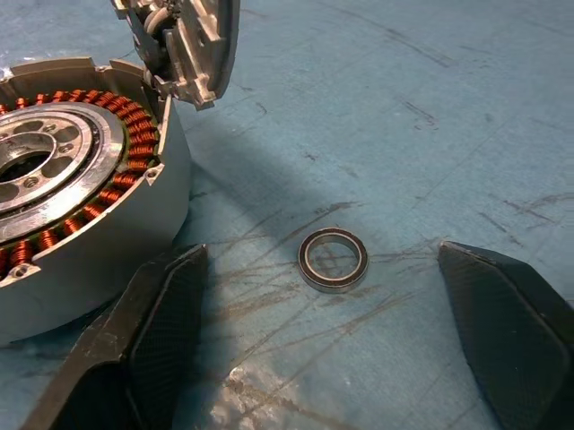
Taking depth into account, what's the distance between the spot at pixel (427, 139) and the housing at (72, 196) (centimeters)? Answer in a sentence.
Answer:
It comes to 12.4 cm.
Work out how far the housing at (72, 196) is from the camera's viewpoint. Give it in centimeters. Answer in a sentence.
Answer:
Its depth is about 9.2 cm.
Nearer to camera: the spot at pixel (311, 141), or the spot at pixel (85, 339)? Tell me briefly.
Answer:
The spot at pixel (85, 339), I think.
